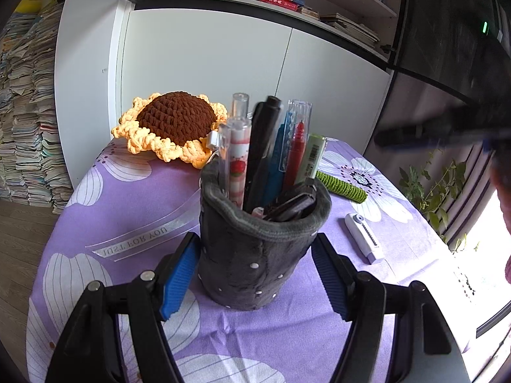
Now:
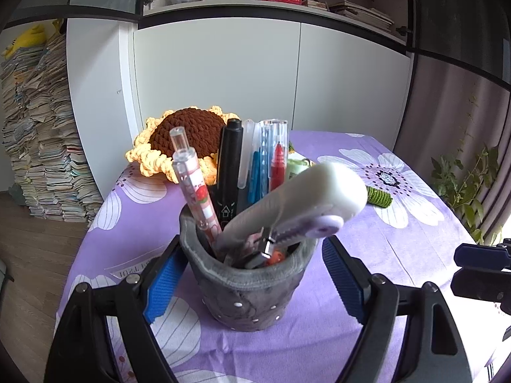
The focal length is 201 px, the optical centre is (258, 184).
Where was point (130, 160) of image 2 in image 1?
[116, 135]
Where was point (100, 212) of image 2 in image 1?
[79, 187]
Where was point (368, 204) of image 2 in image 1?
[344, 198]
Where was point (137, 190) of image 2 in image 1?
[120, 168]
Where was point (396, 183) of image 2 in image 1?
[368, 184]
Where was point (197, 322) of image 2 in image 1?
[195, 302]
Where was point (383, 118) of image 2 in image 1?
[355, 128]
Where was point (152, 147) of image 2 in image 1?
[140, 125]
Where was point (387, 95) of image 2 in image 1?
[362, 107]
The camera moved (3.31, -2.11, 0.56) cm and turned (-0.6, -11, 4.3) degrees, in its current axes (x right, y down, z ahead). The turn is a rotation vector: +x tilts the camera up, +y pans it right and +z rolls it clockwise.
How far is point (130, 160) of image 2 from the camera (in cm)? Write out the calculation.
Match in image 1: (116, 135)
Lens distortion: too large to triangulate
Estimated depth ≈ 25.7 cm
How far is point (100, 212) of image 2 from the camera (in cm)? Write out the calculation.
Match in image 1: (79, 187)
Lens distortion: too large to triangulate
Estimated depth ≈ 21.7 cm
